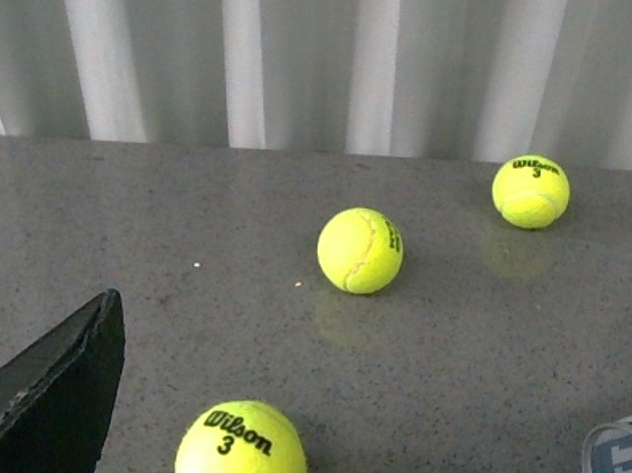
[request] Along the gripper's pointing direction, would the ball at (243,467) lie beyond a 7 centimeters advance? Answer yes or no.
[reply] Yes
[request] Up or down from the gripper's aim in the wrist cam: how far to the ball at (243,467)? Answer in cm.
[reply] 20.4 centimeters down in the wrist view.
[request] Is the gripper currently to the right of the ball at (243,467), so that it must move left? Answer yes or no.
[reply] Yes
